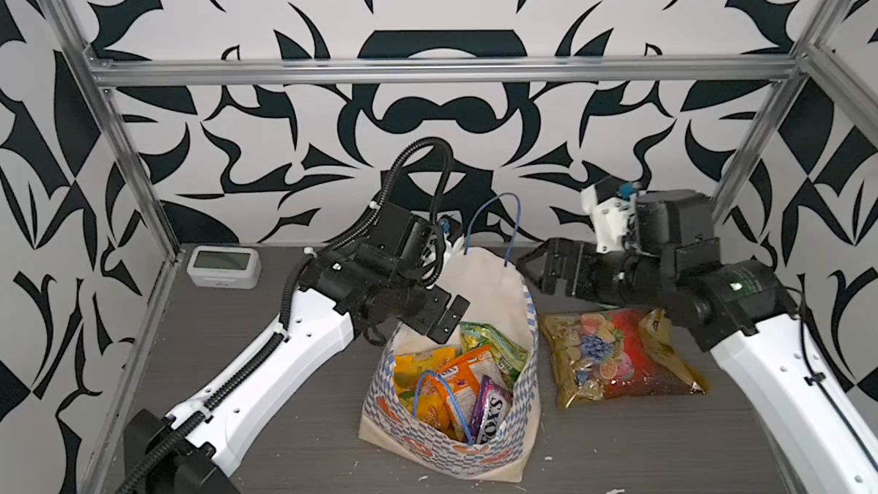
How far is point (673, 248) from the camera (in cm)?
52.9
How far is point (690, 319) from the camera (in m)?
0.50
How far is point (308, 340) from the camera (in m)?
0.51
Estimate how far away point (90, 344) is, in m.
0.98
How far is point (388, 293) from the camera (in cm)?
58.0
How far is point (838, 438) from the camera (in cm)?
42.9
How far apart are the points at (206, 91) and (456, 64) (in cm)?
44.9
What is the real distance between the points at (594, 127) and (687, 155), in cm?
21.1
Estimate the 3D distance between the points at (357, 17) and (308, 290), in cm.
57.2
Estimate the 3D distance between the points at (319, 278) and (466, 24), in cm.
58.9
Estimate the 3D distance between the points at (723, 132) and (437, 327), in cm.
74.5
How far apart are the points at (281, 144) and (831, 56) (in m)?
0.95
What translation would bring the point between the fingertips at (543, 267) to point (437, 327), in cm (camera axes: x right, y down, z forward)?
-14.1, 7.9, -0.8
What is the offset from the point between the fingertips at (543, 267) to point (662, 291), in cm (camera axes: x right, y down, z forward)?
6.8, 3.5, -19.9
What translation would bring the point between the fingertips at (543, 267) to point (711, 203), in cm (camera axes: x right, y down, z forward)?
11.0, -4.8, -20.8
